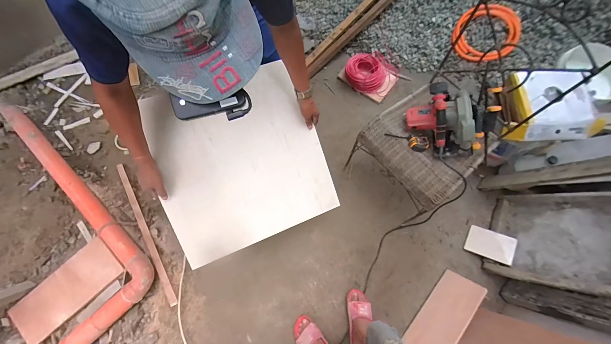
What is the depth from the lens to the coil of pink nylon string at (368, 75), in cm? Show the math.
Opposite edges: (345, 73), (386, 73)
Real size parallel to the image plane ≈ 25.7 cm
Size in the image = 386 - 345 = 41 px
Focal length ≈ 270 px
Distance = focal length × real size / size in the image = 270 × 25.7 / 41 = 169.2 cm
